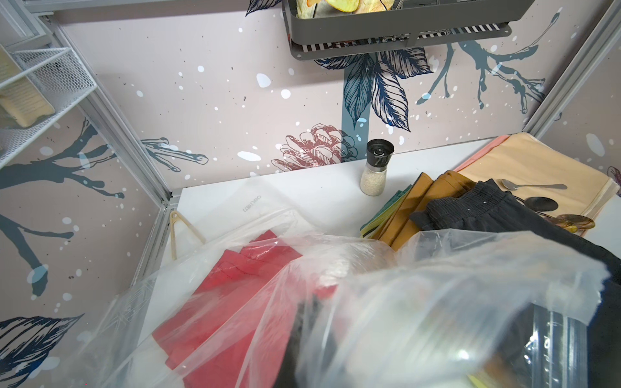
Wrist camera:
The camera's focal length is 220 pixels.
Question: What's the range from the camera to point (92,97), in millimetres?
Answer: 437 millimetres

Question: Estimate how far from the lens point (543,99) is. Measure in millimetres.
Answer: 705 millimetres

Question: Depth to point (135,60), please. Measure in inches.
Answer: 17.5 inches

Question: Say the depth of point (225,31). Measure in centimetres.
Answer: 44.4 centimetres

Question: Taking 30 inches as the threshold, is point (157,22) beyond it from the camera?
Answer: no

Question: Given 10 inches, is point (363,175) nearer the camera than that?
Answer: no

